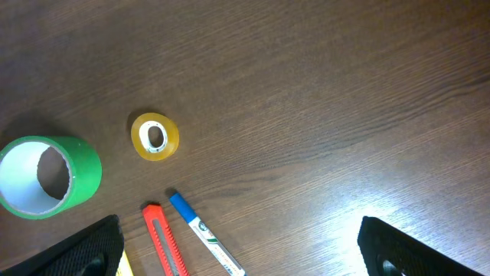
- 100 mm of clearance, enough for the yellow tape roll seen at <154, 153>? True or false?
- True.
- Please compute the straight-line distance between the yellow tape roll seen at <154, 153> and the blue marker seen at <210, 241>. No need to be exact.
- 126 mm.
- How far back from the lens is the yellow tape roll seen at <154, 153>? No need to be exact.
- 294 mm.
